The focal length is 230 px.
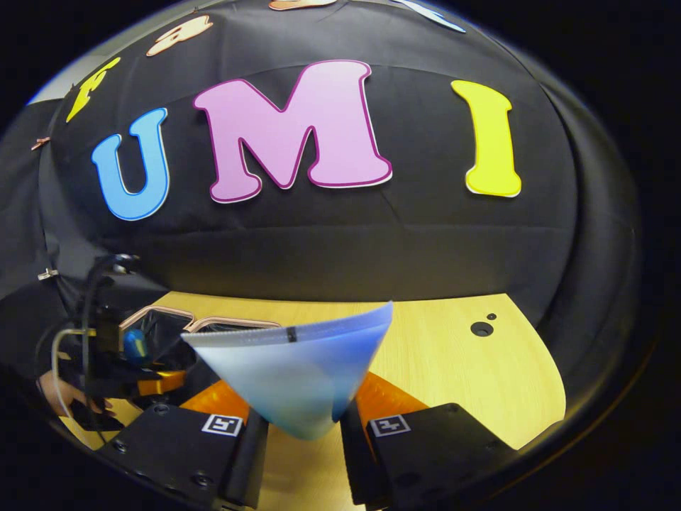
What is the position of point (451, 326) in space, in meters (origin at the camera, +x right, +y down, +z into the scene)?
(0.257, 0.175, 0.448)

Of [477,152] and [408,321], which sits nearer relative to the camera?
[477,152]

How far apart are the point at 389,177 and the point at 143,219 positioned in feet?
2.02

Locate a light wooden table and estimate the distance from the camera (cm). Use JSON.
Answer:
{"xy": [464, 369], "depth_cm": 32.5}

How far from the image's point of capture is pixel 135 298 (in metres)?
0.58

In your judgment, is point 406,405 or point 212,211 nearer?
point 406,405

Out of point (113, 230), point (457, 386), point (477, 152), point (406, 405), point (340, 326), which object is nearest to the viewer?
point (340, 326)

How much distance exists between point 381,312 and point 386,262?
1.437 ft

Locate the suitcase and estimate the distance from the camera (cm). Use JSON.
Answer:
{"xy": [180, 324], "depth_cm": 40.5}

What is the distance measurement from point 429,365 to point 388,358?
8.3 cm

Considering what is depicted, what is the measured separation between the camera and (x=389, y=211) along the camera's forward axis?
16.87 inches

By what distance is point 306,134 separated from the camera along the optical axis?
0.35 meters

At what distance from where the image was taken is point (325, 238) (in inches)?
18.36

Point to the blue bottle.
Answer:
(135, 345)

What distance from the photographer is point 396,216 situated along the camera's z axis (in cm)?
43.3

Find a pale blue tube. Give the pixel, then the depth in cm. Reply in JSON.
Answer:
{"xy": [294, 369], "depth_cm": 6.1}

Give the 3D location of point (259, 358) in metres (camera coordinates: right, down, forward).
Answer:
(-0.022, 0.034, 0.057)

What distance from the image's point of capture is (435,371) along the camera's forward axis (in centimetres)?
33.7

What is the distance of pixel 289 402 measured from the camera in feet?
0.22

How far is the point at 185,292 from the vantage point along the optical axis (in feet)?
2.05

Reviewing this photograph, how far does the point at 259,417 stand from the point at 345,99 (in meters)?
0.47
